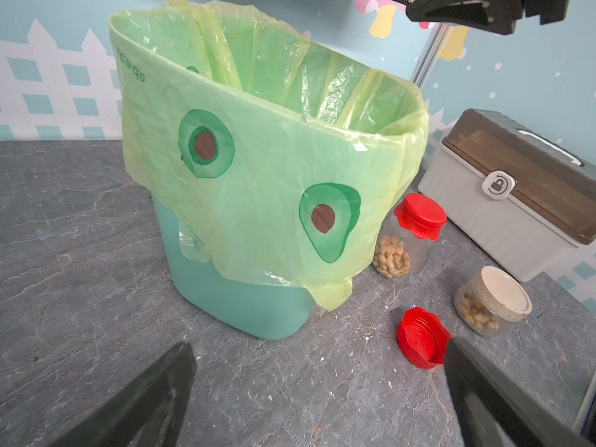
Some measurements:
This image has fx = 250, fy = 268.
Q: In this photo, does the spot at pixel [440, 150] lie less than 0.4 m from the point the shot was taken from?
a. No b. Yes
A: a
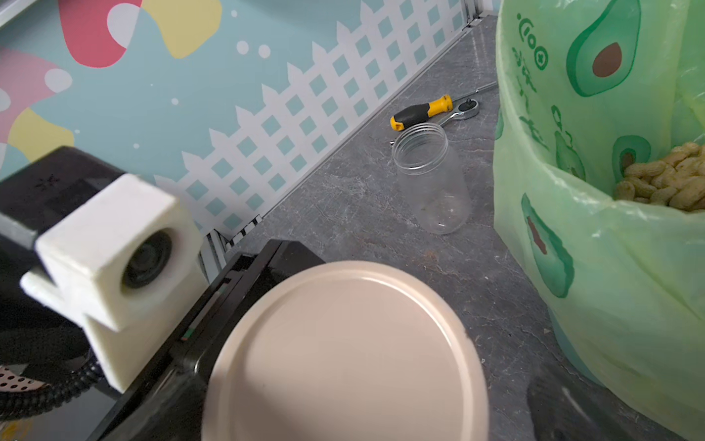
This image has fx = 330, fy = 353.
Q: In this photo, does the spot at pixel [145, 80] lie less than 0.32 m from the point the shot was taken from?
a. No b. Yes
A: a
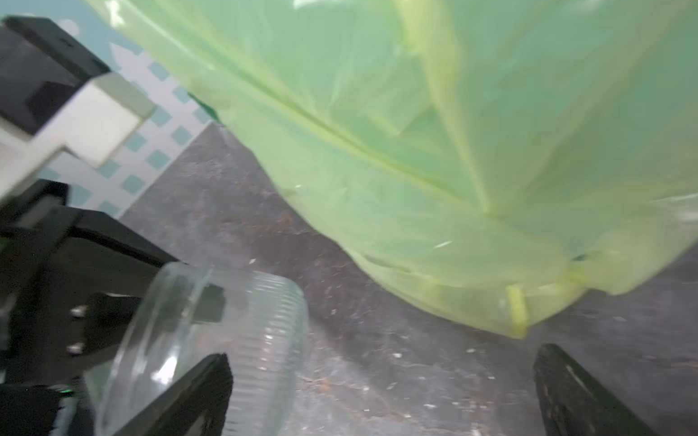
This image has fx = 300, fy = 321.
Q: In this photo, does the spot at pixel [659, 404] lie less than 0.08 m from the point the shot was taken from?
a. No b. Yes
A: a
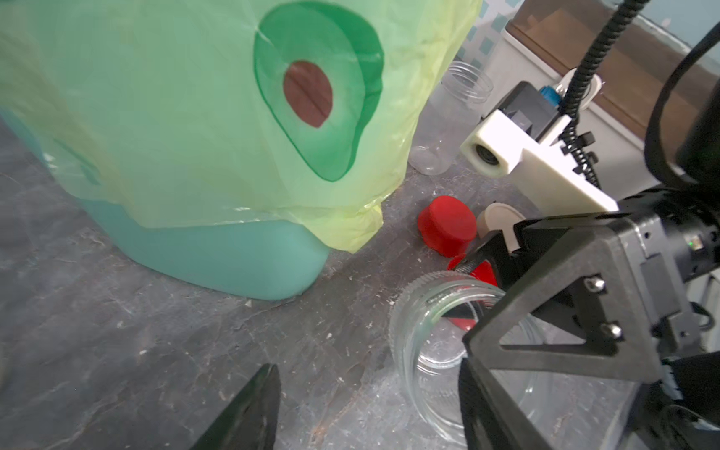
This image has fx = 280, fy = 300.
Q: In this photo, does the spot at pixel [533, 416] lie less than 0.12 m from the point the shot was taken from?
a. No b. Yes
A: a
